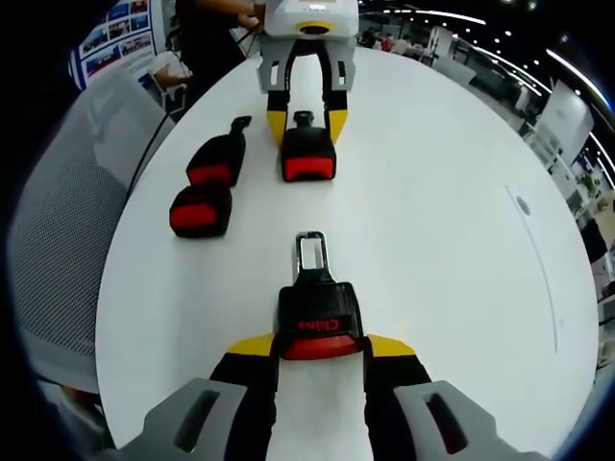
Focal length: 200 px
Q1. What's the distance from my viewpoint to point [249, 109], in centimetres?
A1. 28.6 centimetres

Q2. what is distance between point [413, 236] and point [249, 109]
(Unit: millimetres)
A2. 318 millimetres

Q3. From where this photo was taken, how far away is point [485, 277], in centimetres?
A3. 15.7 centimetres

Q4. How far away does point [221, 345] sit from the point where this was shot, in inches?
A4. 4.9 inches

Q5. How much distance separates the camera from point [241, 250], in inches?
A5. 6.4 inches

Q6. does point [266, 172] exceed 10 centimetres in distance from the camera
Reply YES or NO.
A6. YES

